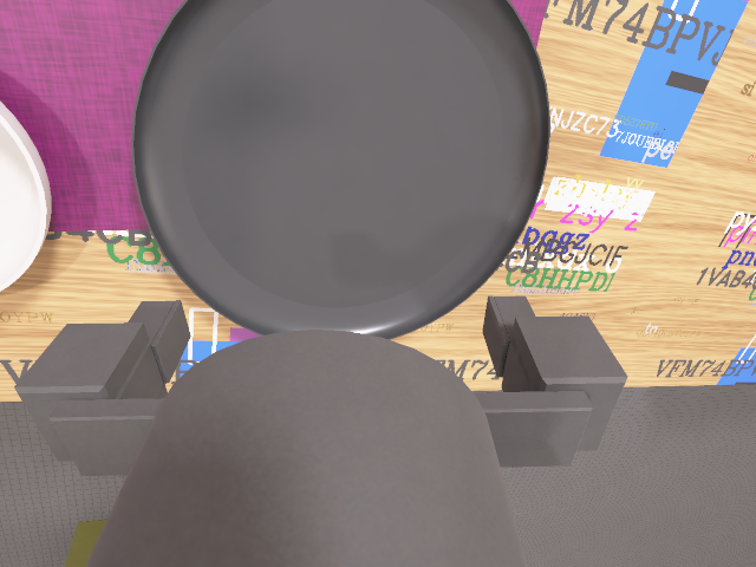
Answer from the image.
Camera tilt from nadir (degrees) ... 34
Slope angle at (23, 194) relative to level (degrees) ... 0
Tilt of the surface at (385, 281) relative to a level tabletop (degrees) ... 0
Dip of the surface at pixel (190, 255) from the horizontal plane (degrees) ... 30
